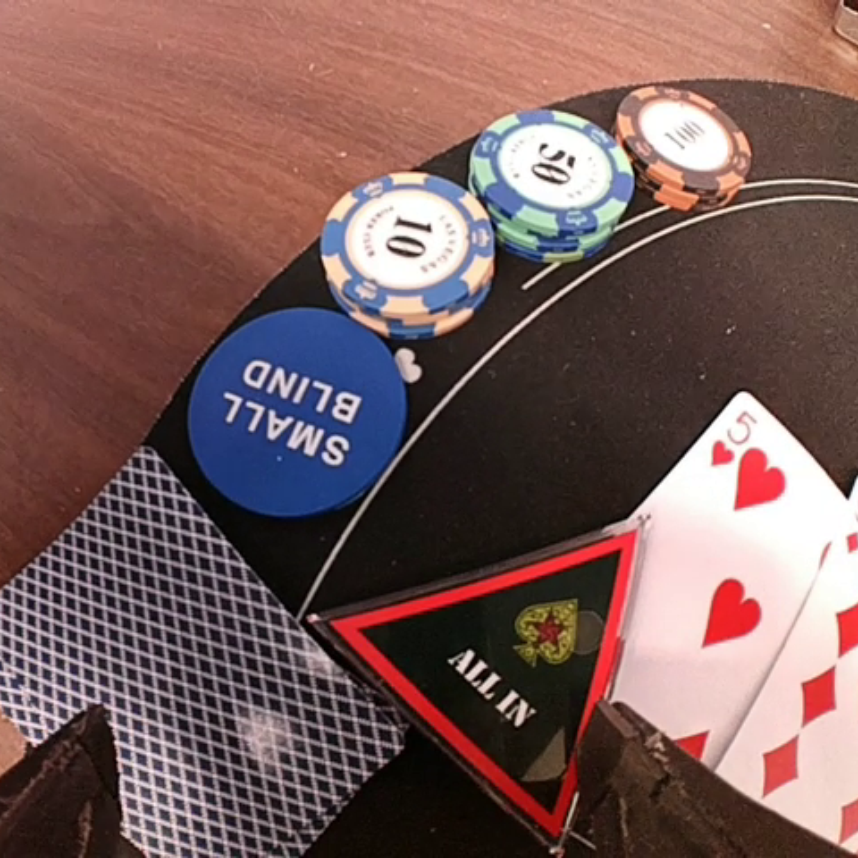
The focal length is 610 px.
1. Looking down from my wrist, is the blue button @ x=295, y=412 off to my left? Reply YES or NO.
YES
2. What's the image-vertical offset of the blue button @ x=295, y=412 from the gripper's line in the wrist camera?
Up: 0.04 meters
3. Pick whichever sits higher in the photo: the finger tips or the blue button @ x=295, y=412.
The blue button @ x=295, y=412
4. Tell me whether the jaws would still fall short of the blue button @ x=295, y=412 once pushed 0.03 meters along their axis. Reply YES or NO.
YES
